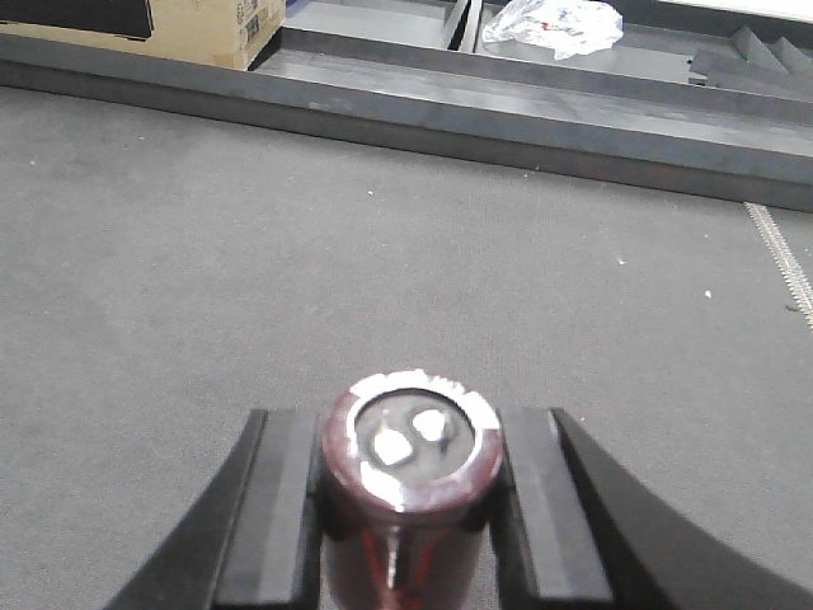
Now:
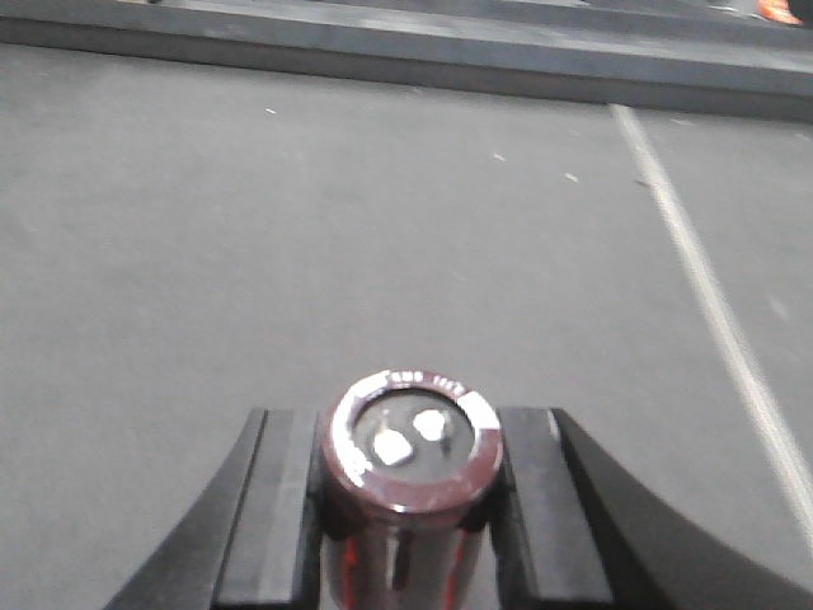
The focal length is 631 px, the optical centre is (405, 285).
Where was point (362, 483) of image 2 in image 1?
moved
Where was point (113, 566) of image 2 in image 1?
out of view
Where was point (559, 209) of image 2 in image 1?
[690, 330]
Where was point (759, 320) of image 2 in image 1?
out of view
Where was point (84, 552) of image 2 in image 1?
out of view
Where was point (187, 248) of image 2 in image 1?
[273, 353]
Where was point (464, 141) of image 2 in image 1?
[577, 237]
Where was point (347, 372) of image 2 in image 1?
hidden
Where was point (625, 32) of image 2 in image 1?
[756, 117]
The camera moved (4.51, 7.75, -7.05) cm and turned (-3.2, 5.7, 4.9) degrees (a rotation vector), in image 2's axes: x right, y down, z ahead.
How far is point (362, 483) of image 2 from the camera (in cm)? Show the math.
Match in image 1: it moved, so can't triangulate
Depth ≈ 9.6 cm
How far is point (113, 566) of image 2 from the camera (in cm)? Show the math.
Match in image 1: out of view, so can't triangulate
Depth ≈ 39.2 cm
